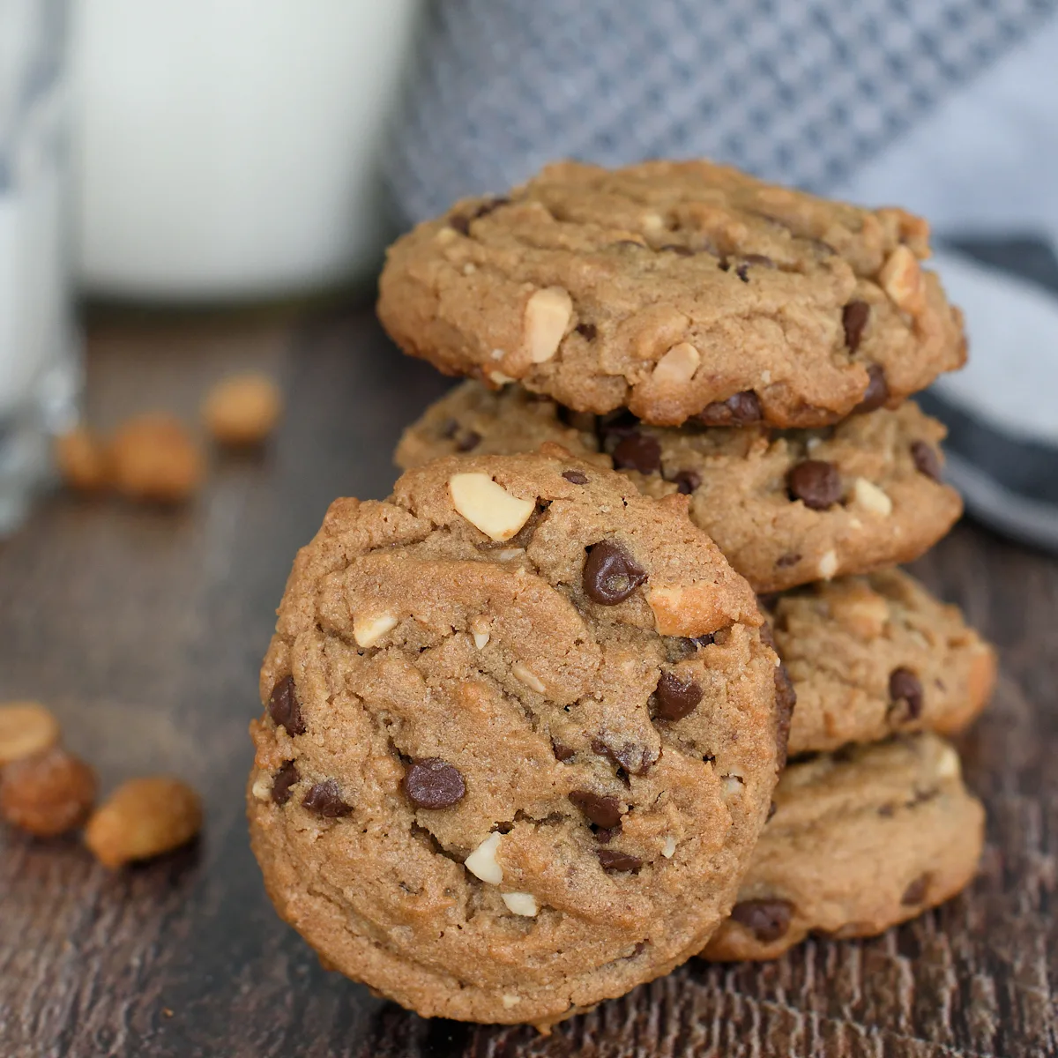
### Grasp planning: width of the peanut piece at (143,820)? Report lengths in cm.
1.0 centimetres.

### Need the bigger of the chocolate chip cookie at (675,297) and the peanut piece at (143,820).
The chocolate chip cookie.

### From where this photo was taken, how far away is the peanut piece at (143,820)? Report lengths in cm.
27.6 centimetres.

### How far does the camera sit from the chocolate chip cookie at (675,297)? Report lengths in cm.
24.1 centimetres.

